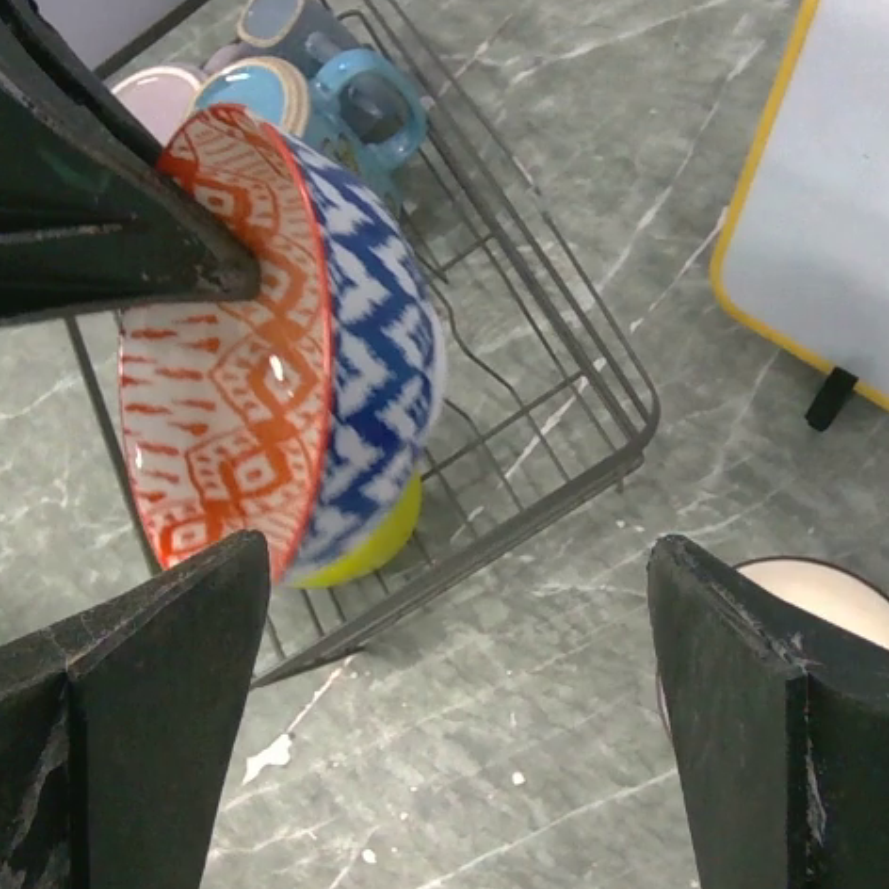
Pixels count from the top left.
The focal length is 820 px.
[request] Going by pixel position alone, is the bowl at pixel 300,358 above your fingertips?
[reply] Yes
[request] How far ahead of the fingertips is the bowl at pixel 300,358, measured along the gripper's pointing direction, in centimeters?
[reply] About 9.3 cm
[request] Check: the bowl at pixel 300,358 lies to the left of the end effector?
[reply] Yes
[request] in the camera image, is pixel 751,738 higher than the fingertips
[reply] No
